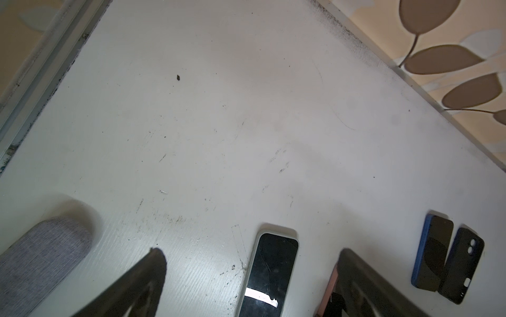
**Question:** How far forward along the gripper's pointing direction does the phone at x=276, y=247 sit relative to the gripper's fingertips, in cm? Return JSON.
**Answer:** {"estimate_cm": 13.4}

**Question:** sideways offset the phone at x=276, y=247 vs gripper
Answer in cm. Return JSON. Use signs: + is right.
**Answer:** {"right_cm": 4.2}

